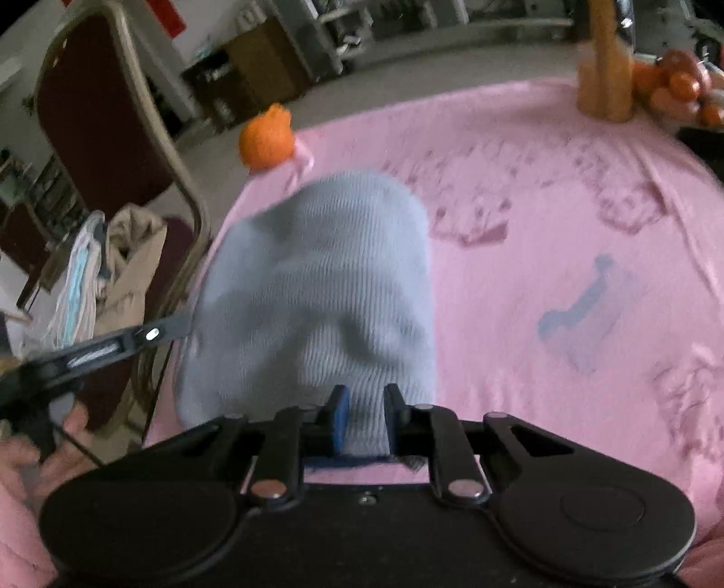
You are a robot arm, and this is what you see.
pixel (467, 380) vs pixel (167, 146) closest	pixel (467, 380)
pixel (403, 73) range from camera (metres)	1.575
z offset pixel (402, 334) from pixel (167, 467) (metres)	0.136
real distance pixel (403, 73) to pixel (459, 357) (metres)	1.945
